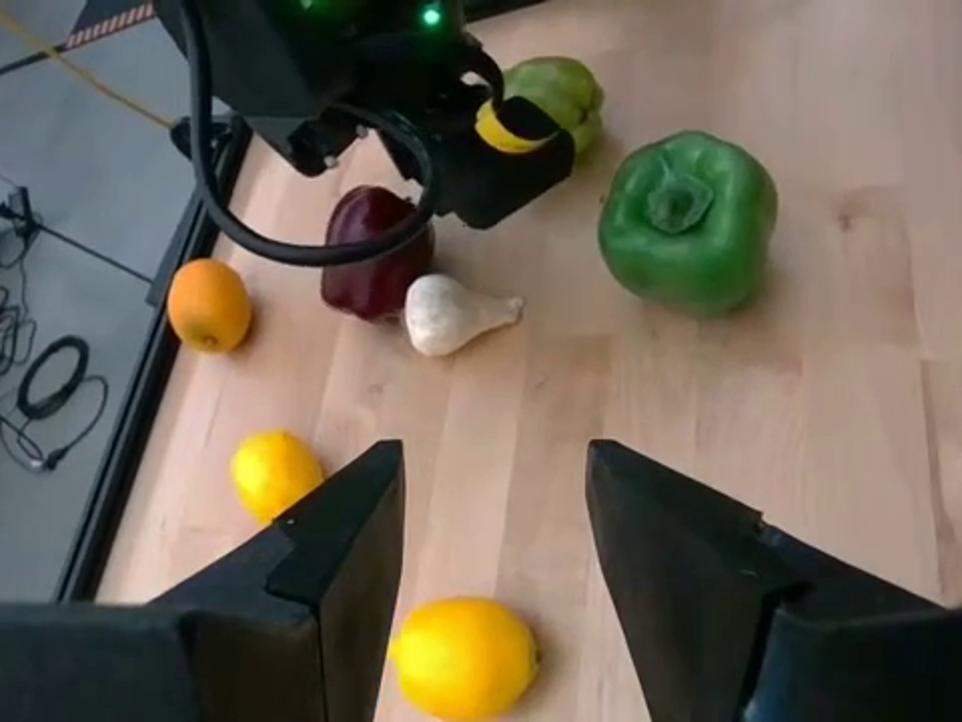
If the image's left-right axis were kept as is, which side of the garlic bulb at pixel (x=453, y=313) would the lemon at pixel (x=275, y=468) be on: right or left?
1. left
2. right
1.

To get the garlic bulb at pixel (x=453, y=313) sliding toward the lemon at pixel (x=275, y=468), which side of it do I hit, right or left, camera view?
1. left
2. right
2.

Scanning this photo from top to bottom, which do you reach first, the garlic bulb at pixel (x=453, y=313) or the lemon at pixel (x=275, y=468)?
1. the lemon
2. the garlic bulb
2.

